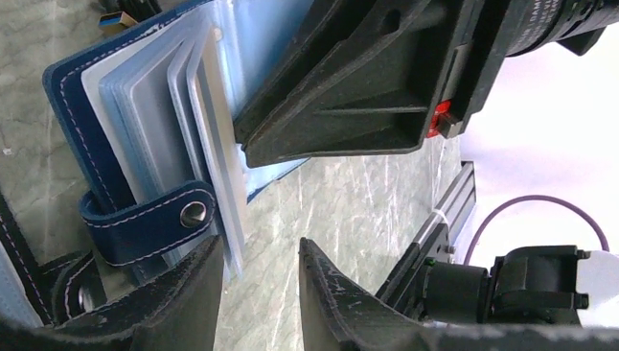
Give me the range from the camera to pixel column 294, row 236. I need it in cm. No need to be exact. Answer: 26
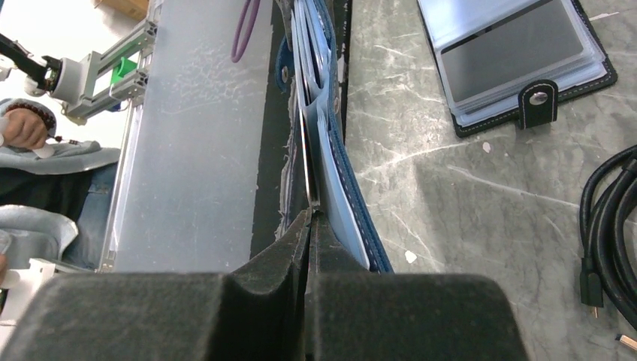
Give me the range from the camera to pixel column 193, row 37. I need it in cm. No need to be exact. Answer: 59
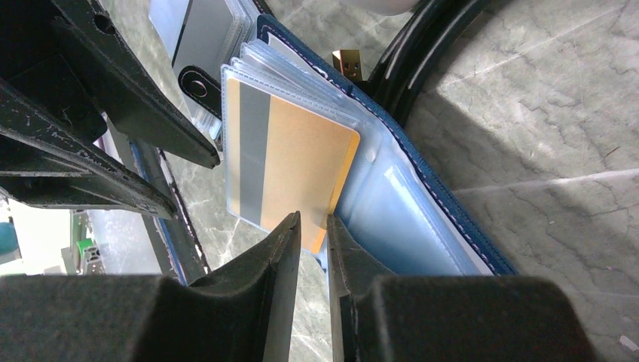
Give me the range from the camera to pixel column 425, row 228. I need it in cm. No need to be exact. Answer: 10
